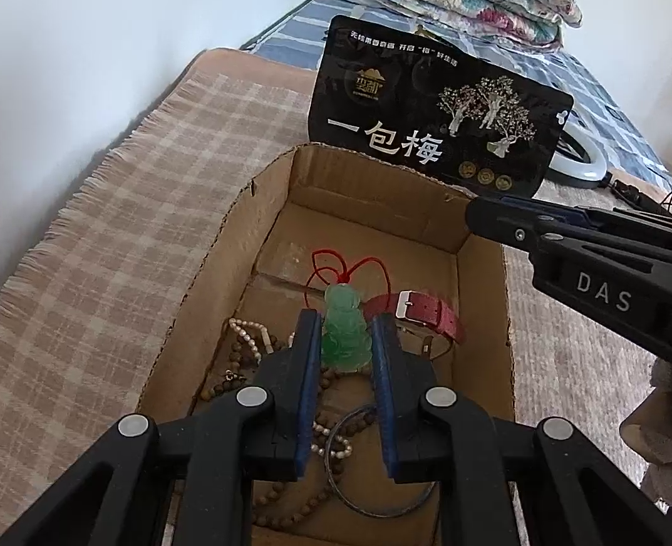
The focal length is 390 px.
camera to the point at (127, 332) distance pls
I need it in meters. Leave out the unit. 0.225
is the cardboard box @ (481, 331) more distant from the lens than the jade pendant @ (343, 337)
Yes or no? yes
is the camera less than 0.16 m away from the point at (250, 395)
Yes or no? yes
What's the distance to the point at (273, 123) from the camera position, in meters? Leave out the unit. 0.397
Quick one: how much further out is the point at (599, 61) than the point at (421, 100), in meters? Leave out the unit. 0.896
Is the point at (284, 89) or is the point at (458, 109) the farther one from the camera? point at (284, 89)
